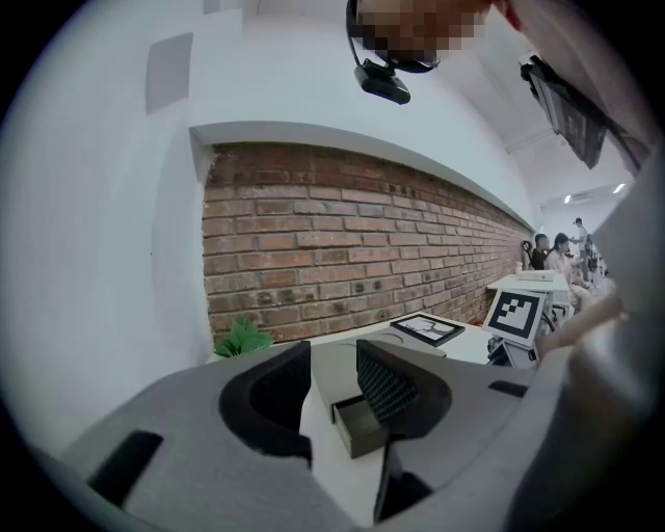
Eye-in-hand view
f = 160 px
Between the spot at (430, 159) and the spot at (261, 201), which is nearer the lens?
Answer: the spot at (261, 201)
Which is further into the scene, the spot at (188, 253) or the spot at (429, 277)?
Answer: the spot at (429, 277)
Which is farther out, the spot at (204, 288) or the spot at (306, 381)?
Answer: the spot at (204, 288)
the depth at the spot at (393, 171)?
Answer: 64.5 cm
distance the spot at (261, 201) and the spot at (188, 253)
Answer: 27.0 cm
